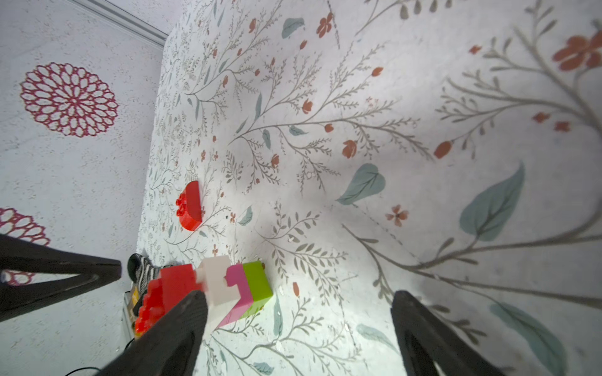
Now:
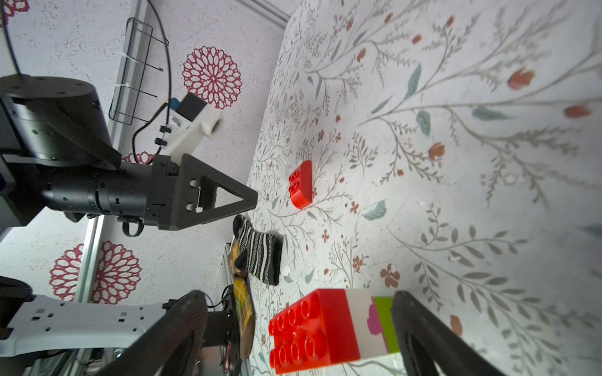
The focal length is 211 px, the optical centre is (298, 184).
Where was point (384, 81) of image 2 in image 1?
[241, 105]
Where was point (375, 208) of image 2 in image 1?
[246, 214]
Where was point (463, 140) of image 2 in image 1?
[287, 151]
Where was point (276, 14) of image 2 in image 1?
[151, 31]
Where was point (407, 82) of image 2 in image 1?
[255, 107]
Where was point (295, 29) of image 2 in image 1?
[173, 49]
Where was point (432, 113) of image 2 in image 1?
[270, 131]
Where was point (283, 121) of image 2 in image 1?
[171, 143]
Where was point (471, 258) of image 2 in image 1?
[298, 236]
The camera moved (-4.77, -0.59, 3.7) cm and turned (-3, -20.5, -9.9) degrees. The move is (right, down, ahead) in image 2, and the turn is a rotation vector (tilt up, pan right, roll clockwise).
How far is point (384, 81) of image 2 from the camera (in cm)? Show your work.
Same point in image 1: (241, 105)
Lens distortion: small, but non-square pixels can throw off triangulation
Estimated depth ≈ 21.5 cm
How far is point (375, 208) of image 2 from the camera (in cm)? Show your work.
Same point in image 1: (246, 214)
Lens distortion: small
With the camera's turn undone = (246, 214) rotated by (3, 20.5, 9.9) degrees = (319, 199)
Disparity in x = 319 − 375 = -56 px
Pixels from centre = 319 − 298 = 21 px
Depth = (focal length × move right − pixels from centre × move ahead) ÷ disparity = (211 × (-4.77) − 21 × 3.7) ÷ (-56) = (-1006.47 − 77.7) ÷ (-56) = -1084.17 ÷ (-56) = 19.4 cm
